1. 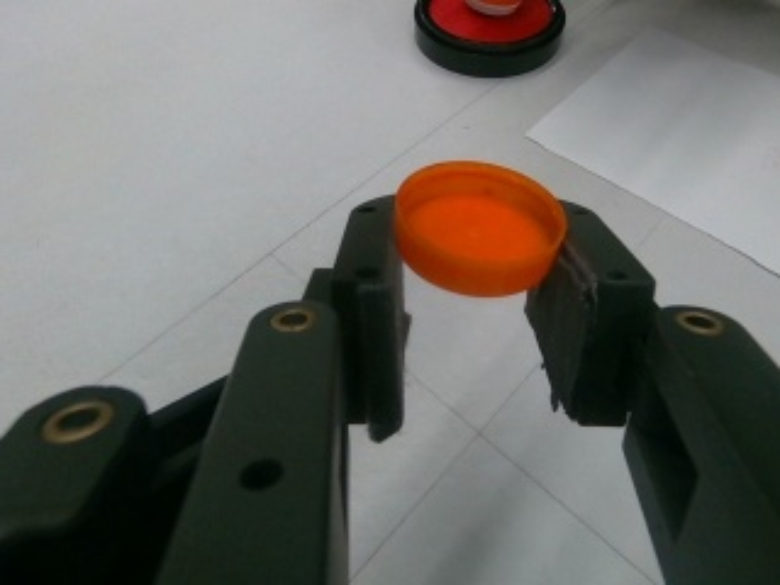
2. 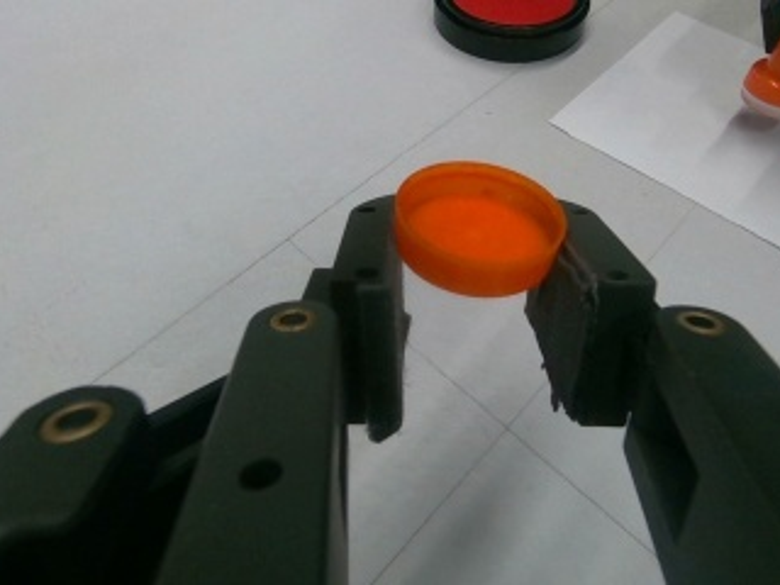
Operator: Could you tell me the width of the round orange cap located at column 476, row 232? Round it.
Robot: 3 centimeters
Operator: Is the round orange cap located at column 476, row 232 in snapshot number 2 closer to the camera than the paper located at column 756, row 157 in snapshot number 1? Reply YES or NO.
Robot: YES
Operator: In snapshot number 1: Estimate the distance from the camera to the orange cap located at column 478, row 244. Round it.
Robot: 10 centimeters
